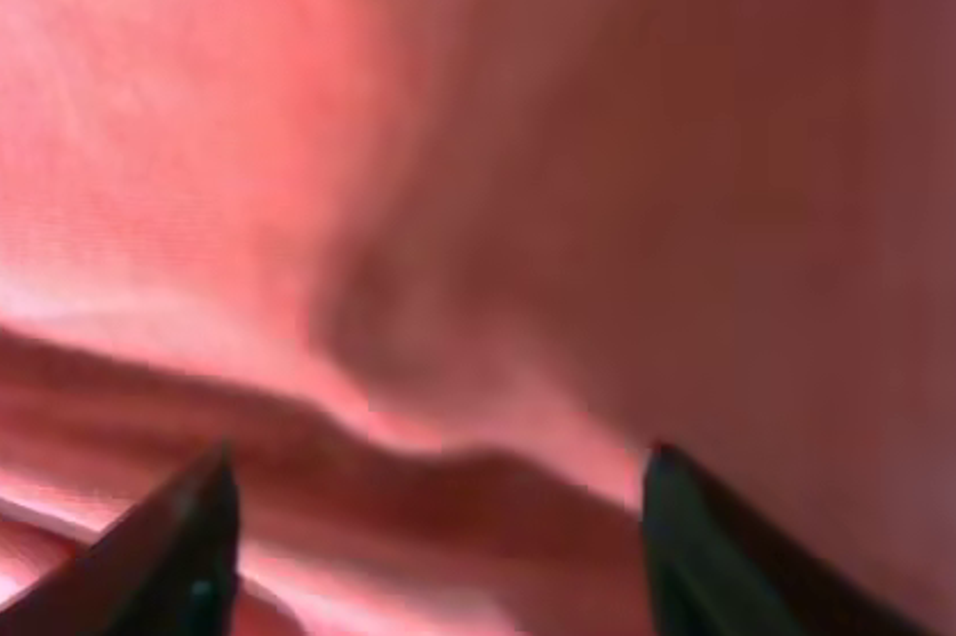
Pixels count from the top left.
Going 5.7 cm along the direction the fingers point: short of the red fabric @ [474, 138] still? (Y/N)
N
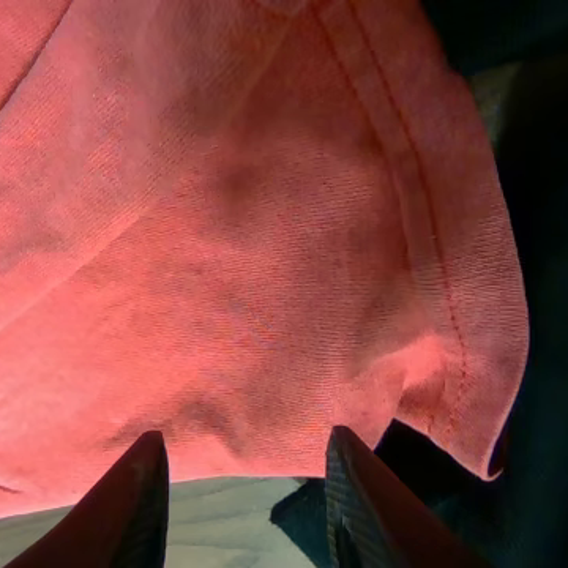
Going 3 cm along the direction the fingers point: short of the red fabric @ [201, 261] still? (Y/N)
Y
